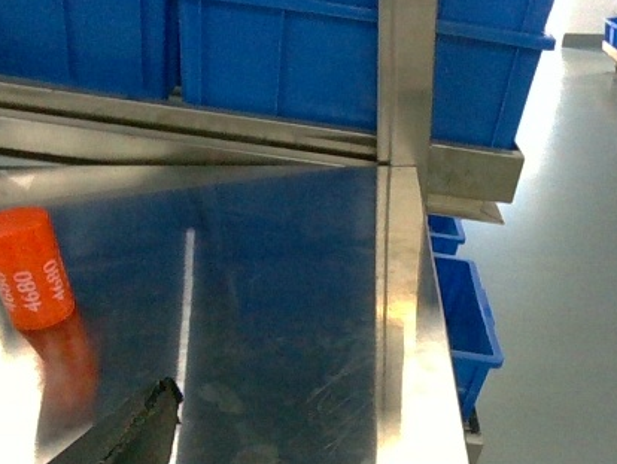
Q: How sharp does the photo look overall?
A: The photo looks somewhat soft and grainy, without much fine detail.
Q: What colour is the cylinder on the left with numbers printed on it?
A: Bright orange-red
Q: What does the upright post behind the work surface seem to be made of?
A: It seems to be made of bare, silvery metal.
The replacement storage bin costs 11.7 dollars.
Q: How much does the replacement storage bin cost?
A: The replacement storage bin costs 11.7 dollars.
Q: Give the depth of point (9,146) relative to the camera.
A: 79.2 cm.
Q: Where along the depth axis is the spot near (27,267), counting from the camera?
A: 44.8 cm.
